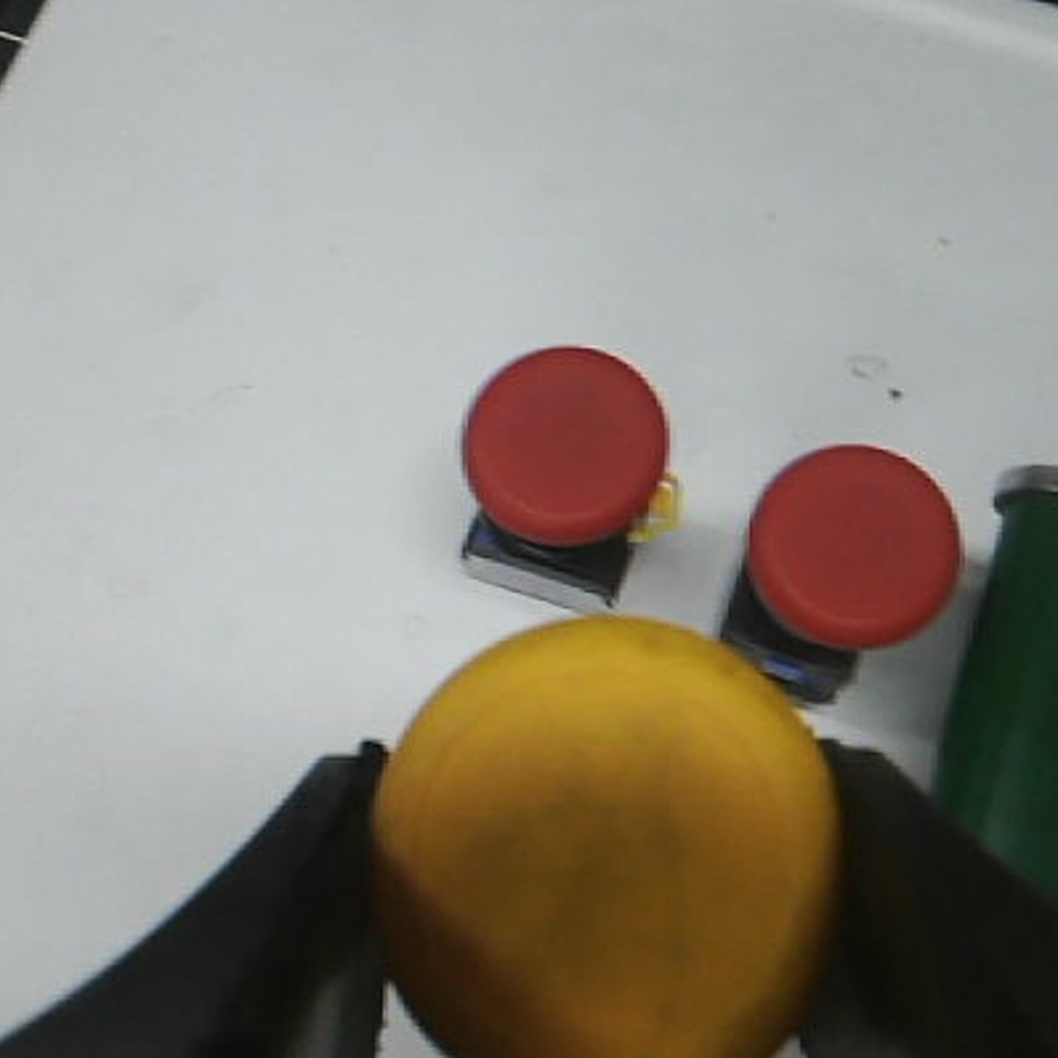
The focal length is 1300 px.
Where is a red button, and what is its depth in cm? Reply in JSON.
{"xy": [564, 445], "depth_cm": 23.6}
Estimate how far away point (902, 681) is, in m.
0.302
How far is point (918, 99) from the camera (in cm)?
34.3
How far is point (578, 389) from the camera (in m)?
0.239
